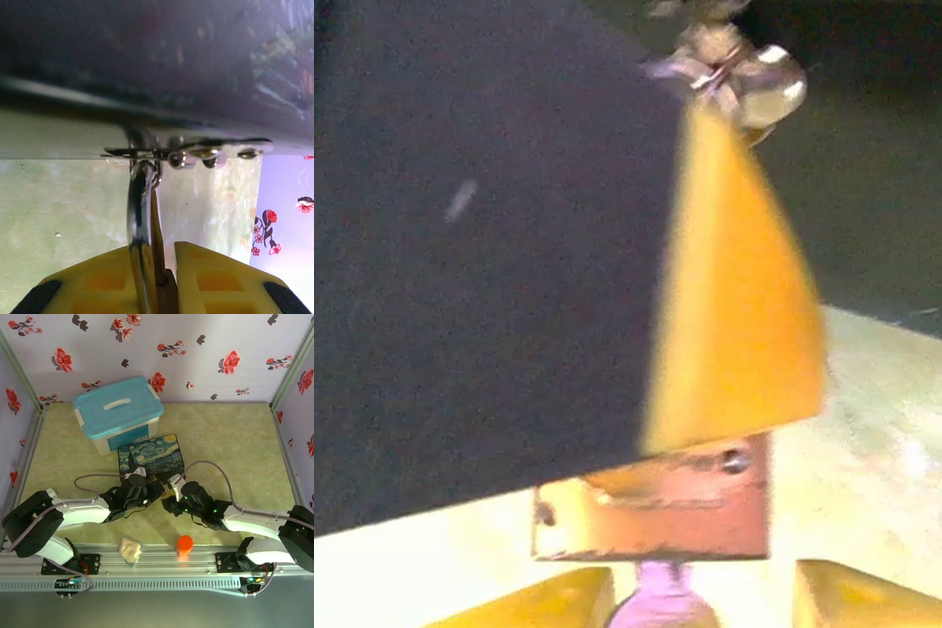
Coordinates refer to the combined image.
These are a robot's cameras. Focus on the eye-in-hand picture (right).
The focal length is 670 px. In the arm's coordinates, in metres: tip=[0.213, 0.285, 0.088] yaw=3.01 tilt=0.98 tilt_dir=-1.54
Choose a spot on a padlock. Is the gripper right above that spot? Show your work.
Padlock: at (653, 514)
Where the gripper would land: (703, 595)
Error right in the image ≈ -0.002 m
Error up in the image ≈ 0.006 m
Image right, in the arm's axes = (cos(yaw), sin(yaw)) = (cos(3.01), sin(3.01)) = (-0.991, 0.131)
Image up, in the arm's axes = (-sin(yaw), cos(yaw)) = (-0.131, -0.991)
Move = error right × image right + error up × image up = -0.002 × (-0.991, 0.131) + 0.006 × (-0.131, -0.991) = (0.001, -0.006) m
Goal = tip + move = (0.213, 0.285) + (0.001, -0.006) = (0.214, 0.279) m
Length of the move = √(0.001² + (-0.006)²) = 0.006 m
Lined up (within 0.02 m)? 0.006 < 0.02, so yes
